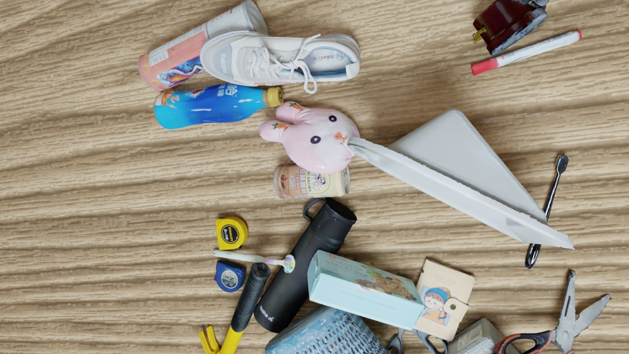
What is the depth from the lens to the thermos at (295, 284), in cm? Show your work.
Opposite edges: (338, 201), (265, 328)
Physical size across the view ~ 25.0 cm
Size in the image = sqrt((338 - 265)**2 + (328 - 201)**2) = 146 px
Focal length ~ 450 px
Distance from the camera = focal length * physical size / size in the image = 450 * 25.0 / 146 = 77.1 cm
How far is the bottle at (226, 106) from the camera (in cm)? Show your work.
Opposite edges: (153, 112), (282, 96)
Physical size across the view ~ 21.7 cm
Size in the image = sqrt((282 - 153)**2 + (112 - 96)**2) = 130 px
Distance from the camera = focal length * physical size / size in the image = 450 * 21.7 / 130 = 75.1 cm
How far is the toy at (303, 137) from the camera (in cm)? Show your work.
Opposite edges: (277, 107), (350, 162)
Physical size across the view ~ 14.3 cm
Size in the image = sqrt((350 - 277)**2 + (162 - 107)**2) = 91 px
Distance from the camera = focal length * physical size / size in the image = 450 * 14.3 / 91 = 70.7 cm
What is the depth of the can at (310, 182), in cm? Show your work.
Opposite edges: (273, 181), (349, 181)
Physical size across the view ~ 12.4 cm
Size in the image = 349 - 273 = 76 px
Distance from the camera = focal length * physical size / size in the image = 450 * 12.4 / 76 = 73.4 cm
